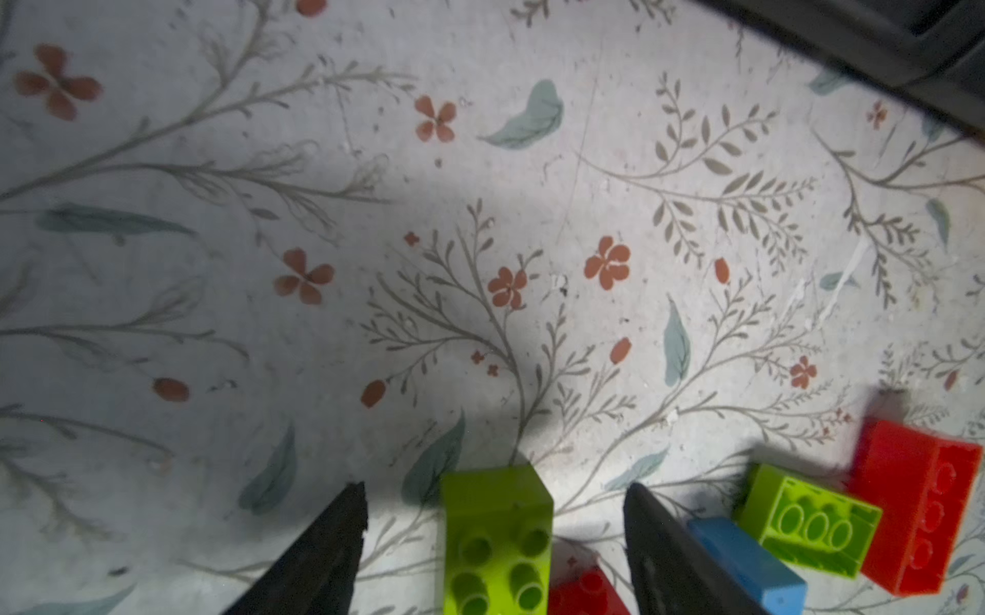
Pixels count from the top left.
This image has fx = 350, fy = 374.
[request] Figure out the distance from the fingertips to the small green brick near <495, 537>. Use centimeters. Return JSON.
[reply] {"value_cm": 0.9}
